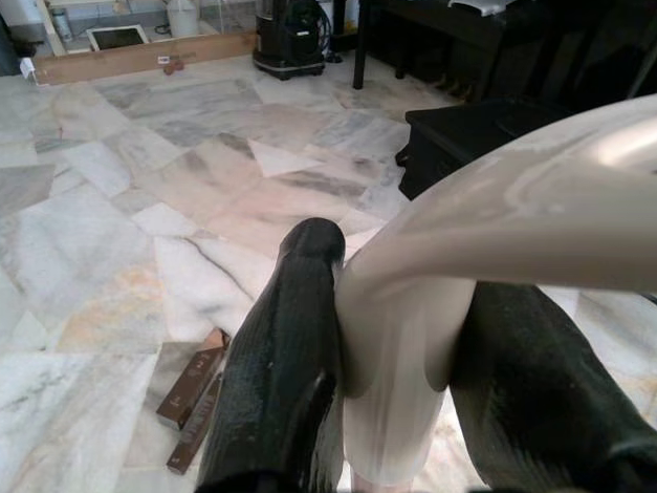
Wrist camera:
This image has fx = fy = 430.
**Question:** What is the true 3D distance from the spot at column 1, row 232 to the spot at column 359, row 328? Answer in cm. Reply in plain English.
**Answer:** The spot at column 1, row 232 and the spot at column 359, row 328 sit about 130.0 cm from each other.

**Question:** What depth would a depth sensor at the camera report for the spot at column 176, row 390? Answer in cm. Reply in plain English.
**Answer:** From the viewpoint of this photo, the spot at column 176, row 390 is 74.4 cm away.

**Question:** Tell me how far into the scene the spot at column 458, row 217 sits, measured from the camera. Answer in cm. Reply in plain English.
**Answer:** The picture puts the spot at column 458, row 217 at a depth of 6.1 cm.

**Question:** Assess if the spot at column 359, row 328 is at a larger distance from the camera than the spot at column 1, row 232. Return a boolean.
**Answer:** false

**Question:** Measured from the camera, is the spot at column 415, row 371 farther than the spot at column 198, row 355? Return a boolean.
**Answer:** false

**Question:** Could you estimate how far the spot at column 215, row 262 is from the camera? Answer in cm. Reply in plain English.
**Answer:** The spot at column 215, row 262 lies at roughly 102.1 cm from the camera.

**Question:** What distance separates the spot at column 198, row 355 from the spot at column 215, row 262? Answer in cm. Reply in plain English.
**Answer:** In the real scene, the spot at column 198, row 355 and the spot at column 215, row 262 are separated by 27.9 cm, point to point.

